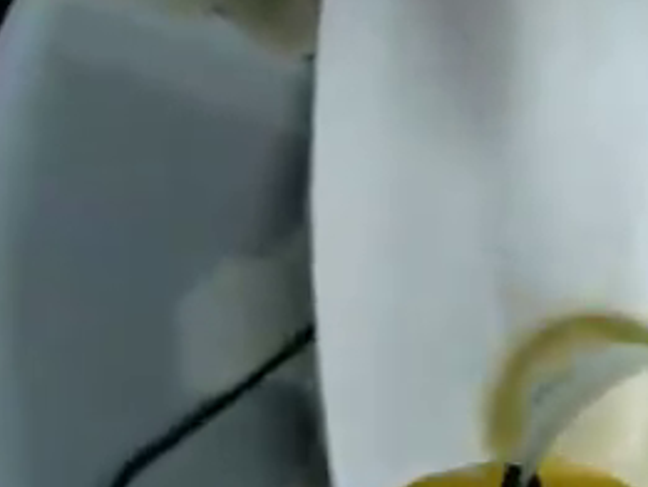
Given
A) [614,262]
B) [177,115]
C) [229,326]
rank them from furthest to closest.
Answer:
[229,326] > [177,115] > [614,262]

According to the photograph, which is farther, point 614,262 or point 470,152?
point 470,152

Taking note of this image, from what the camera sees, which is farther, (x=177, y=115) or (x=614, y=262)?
(x=177, y=115)

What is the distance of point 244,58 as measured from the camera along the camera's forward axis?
27.4 cm

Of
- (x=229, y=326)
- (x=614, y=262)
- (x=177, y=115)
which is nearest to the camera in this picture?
(x=614, y=262)

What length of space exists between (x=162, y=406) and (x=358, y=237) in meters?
0.13

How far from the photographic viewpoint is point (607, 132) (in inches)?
8.91

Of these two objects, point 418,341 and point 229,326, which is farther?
point 229,326

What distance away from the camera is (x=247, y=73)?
277mm

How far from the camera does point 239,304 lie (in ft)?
0.93

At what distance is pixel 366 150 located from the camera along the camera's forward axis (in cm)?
27.2

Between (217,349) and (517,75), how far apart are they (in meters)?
0.21

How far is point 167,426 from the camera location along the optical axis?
0.825ft

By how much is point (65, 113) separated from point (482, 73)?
0.20 m

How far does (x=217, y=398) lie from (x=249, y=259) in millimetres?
76

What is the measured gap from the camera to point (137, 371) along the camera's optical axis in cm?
24.2

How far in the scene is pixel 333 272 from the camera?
0.893ft

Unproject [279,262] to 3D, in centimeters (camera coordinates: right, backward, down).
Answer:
(-2.6, -30.1, 1.0)

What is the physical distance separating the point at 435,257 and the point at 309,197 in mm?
93

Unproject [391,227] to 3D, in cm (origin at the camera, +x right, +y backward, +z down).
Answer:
(3.4, -26.3, -0.8)

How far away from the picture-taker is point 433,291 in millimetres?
252

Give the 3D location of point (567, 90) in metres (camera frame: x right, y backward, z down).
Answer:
(0.118, -0.236, -0.078)

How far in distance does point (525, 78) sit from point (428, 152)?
6.3 centimetres
